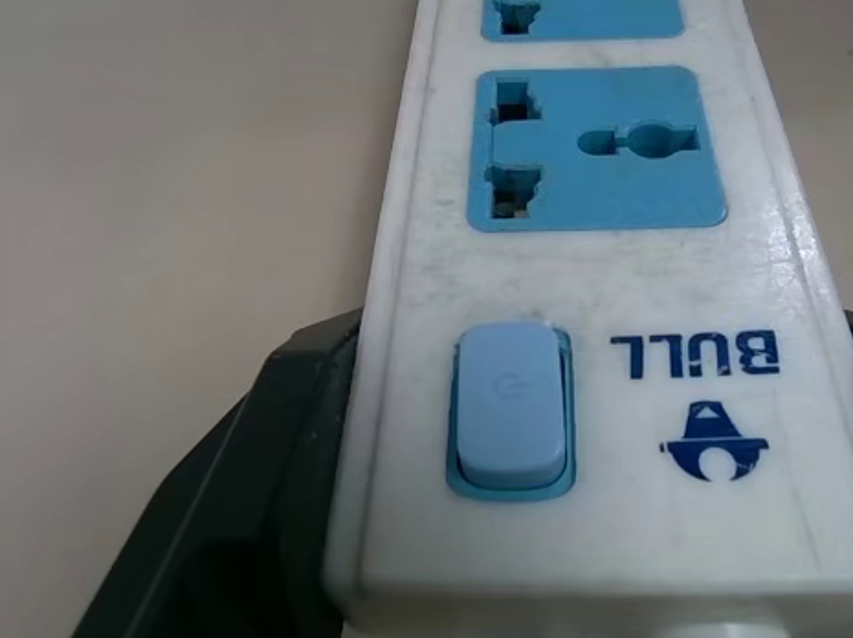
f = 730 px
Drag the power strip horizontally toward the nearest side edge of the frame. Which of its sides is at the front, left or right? Right.
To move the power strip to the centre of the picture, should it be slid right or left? Left.
